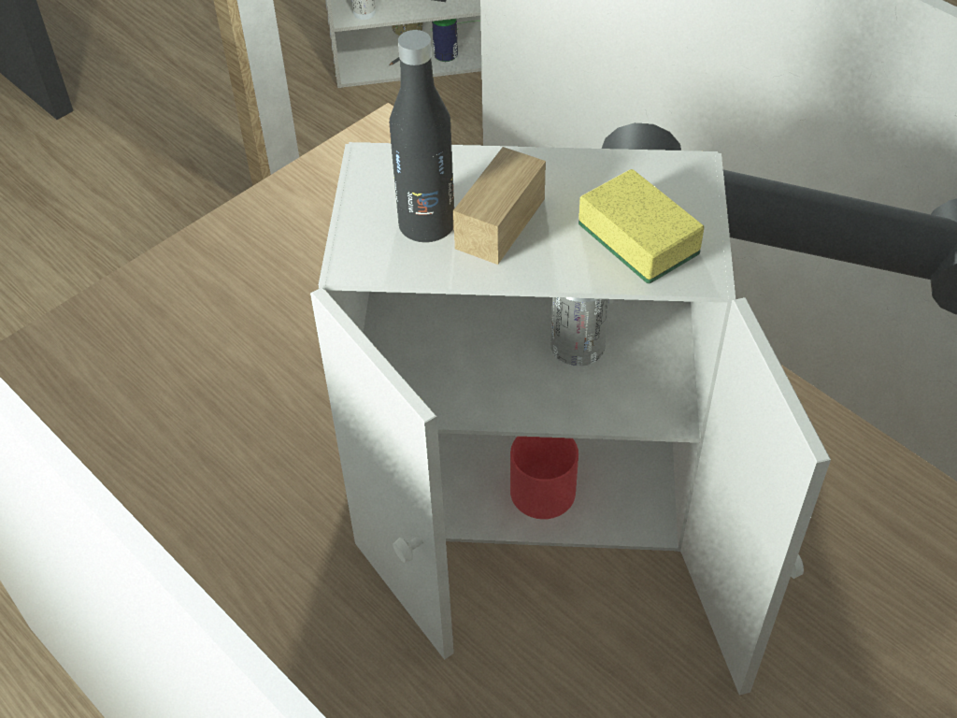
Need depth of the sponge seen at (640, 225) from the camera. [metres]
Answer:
1.25 m
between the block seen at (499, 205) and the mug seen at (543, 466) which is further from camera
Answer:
the mug
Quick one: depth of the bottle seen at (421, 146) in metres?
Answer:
1.20 m
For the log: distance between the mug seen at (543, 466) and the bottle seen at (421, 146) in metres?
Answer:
0.62 m
